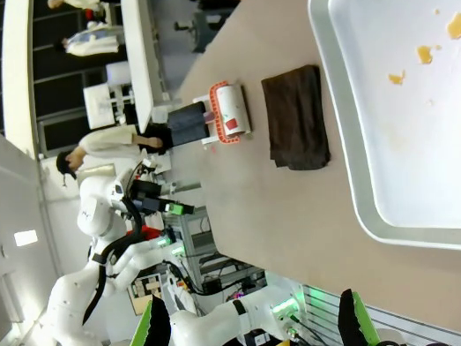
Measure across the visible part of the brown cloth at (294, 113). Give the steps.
Real size ≈ 16.4 cm
Opposite edges: (289, 72), (302, 170)
Apparent size = √((302 - 289)² + (170 - 72)²) = 99 px
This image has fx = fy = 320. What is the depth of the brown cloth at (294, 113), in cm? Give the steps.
Depth = focal length × real size / apparent size = 320 × 16.4 / 99 = 53.0 cm
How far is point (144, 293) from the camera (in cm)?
314.3
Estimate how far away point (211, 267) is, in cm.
252.8
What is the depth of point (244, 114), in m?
0.67
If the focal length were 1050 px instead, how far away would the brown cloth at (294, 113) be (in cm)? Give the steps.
Depth = focal length × real size / apparent size = 1050 × 16.4 / 99 = 173.9 cm
